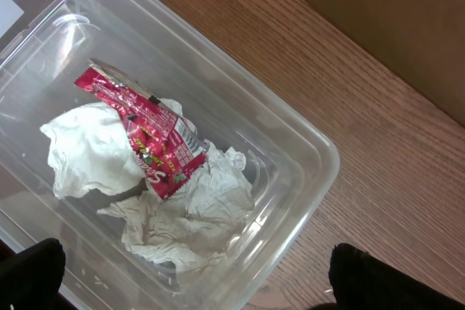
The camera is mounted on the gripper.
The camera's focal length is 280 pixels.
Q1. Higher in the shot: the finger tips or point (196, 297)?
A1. the finger tips

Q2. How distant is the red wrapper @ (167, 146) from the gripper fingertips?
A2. ~161 mm

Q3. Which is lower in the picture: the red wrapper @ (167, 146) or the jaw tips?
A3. the jaw tips

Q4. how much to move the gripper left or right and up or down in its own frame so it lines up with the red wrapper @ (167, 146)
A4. left by 27 mm, down by 30 mm

